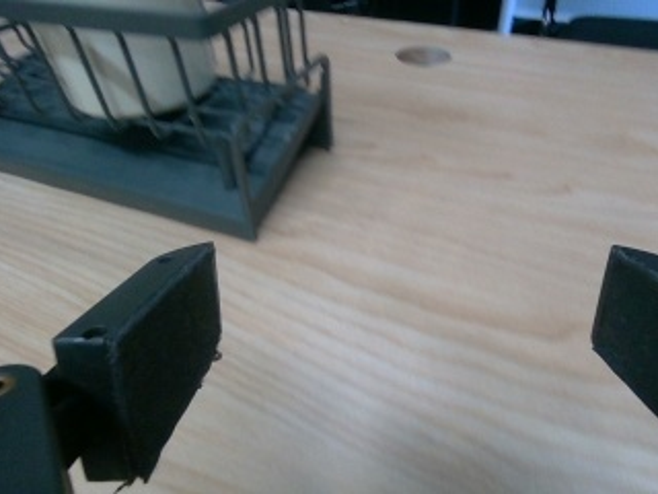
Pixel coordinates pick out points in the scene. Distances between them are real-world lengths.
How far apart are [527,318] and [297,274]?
0.10 m

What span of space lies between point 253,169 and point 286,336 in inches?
3.60

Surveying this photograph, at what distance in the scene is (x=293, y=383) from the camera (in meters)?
0.17

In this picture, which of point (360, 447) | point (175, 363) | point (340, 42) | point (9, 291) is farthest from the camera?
point (340, 42)

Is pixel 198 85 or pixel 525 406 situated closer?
pixel 525 406

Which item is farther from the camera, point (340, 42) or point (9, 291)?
point (340, 42)

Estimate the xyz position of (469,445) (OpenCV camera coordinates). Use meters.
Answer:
(0.047, 0.066, 0.145)

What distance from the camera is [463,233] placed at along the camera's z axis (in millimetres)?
222

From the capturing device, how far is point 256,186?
22.8 centimetres

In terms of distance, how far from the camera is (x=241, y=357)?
0.18 meters

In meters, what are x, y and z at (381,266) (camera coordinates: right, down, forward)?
(0.025, 0.009, 0.209)

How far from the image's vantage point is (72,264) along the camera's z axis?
0.22 m

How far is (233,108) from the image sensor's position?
25.3 cm

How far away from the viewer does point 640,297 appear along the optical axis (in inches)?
3.01

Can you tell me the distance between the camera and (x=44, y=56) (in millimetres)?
230

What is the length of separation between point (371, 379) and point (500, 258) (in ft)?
0.29

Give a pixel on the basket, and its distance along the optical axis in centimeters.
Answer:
(132, 124), 24.6 centimeters

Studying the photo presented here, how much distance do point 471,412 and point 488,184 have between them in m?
0.14
